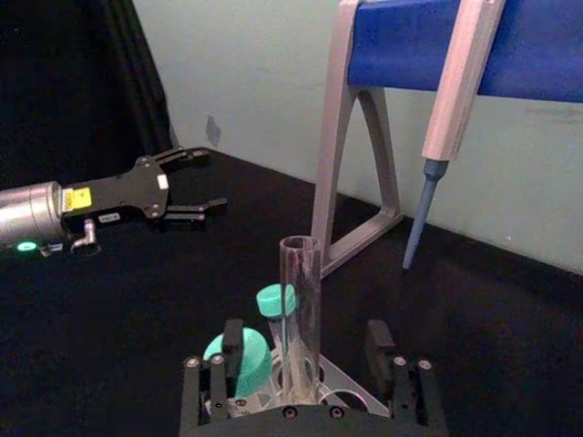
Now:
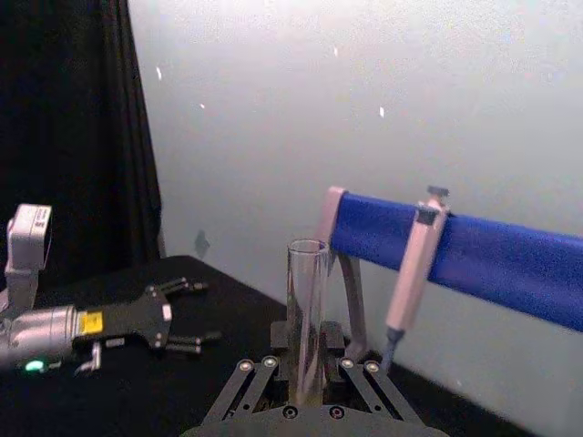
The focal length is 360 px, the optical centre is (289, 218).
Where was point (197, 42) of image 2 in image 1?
out of view
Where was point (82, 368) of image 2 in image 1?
[76, 244]
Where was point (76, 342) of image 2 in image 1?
[66, 220]
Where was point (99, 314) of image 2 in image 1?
[86, 189]
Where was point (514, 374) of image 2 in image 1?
[580, 219]
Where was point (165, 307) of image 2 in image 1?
[160, 177]
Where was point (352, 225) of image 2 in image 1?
[373, 45]
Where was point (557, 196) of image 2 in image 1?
out of view
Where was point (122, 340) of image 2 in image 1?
[116, 215]
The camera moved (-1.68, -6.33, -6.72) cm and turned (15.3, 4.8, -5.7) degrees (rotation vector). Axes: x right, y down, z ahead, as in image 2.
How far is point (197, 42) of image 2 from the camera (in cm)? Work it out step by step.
In image 1: out of view, so can't triangulate
Depth ≈ 73.4 cm
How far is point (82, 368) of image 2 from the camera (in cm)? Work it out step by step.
In image 1: (76, 244)
Lens distortion: small
Without the rotation = (76, 244) rotated by (-15.3, -4.8, 5.7) degrees = (14, 323)
Disparity in x = 14 - 82 = -68 px
Pixels from centre = 14 - 289 = -275 px
Depth = (focal length · move right - pixels from centre · move ahead) / disparity = (360 · (-1.68) - (-275) · (-6.72)) / (-68) = (-604.8 - 1848) / (-68) = -2452.8 / (-68) = 36.1 cm
